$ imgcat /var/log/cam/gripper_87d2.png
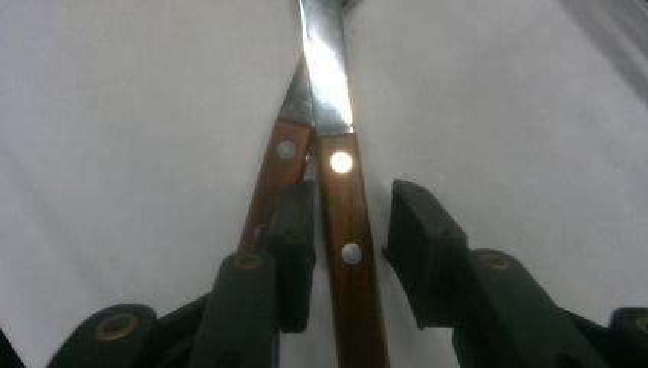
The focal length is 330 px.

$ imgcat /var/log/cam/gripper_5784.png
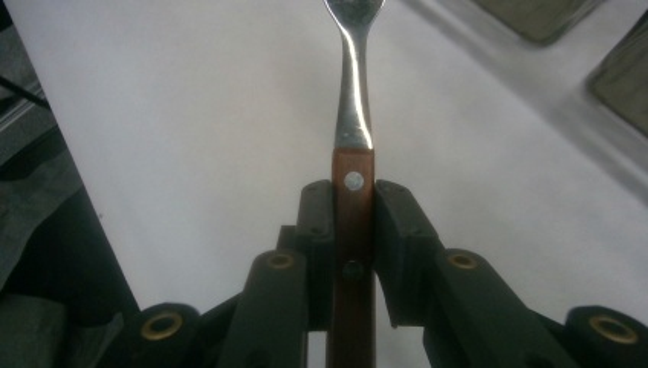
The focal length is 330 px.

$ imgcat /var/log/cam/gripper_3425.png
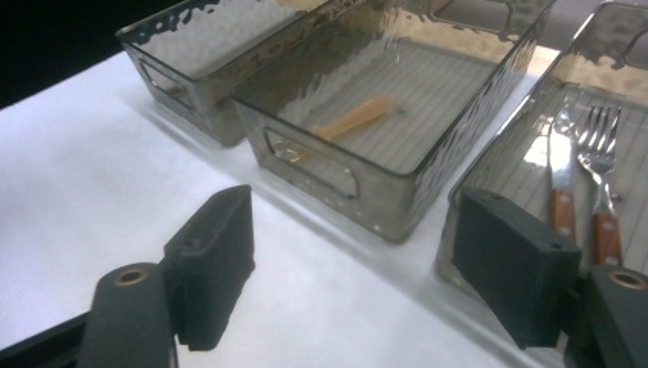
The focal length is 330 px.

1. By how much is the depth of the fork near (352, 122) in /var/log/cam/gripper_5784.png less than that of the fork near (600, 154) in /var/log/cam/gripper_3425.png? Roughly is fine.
17 cm
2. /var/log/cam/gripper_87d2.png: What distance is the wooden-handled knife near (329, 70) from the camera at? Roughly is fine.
9 cm
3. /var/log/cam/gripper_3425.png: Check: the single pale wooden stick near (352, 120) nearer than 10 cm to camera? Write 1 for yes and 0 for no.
0
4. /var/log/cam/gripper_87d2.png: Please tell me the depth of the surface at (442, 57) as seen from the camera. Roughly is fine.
12 cm
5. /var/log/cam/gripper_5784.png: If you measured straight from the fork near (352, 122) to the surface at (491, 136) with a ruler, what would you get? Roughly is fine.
11 cm
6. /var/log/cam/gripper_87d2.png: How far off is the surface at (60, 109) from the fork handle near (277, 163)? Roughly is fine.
8 cm
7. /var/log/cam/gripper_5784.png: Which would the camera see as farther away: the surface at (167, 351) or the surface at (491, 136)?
the surface at (491, 136)
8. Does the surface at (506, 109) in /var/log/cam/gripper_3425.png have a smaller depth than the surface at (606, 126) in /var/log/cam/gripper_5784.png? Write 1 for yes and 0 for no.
0
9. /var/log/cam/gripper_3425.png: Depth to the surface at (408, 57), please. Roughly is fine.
38 cm
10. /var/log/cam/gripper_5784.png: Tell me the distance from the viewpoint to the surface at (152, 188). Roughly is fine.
20 cm
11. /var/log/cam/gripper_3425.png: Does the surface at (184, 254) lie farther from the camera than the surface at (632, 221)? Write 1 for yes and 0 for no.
0
